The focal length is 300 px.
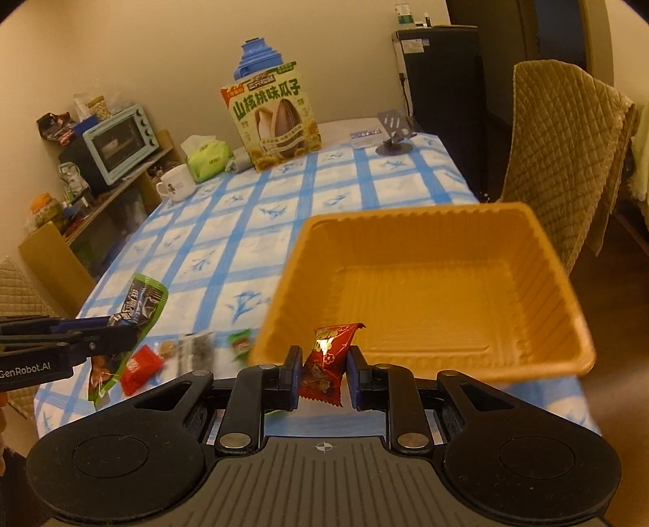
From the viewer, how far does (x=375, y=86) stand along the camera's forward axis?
1.147 m

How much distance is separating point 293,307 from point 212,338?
0.442 ft

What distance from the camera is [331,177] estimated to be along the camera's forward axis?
0.604 meters

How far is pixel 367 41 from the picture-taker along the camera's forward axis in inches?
39.47

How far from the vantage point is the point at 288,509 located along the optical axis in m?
0.039

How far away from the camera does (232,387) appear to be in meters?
0.084

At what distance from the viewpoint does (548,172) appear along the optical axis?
2.091 ft

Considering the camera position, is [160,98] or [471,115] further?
[160,98]

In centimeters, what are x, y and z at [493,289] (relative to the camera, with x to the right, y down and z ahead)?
(19.0, 1.0, 30.3)

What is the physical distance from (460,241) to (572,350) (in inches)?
7.52

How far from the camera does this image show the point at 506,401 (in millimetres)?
66

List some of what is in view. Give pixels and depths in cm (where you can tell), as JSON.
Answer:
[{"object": "toaster oven", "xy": [119, 142], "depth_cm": 113.4}, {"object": "green-wrapped candy", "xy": [241, 343], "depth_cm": 32.3}, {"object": "red packet", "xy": [140, 365], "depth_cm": 32.2}, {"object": "dark clear-wrapped packet", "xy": [198, 348]}, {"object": "small red candy wrapper", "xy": [326, 360], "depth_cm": 13.3}]

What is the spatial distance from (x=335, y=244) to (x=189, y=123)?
1428 mm

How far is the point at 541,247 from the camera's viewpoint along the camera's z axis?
0.804ft

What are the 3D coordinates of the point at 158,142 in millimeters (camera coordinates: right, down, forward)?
(-909, -761, 1368)

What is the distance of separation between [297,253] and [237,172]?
0.573 m

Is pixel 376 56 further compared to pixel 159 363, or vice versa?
pixel 376 56

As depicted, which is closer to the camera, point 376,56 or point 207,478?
point 207,478
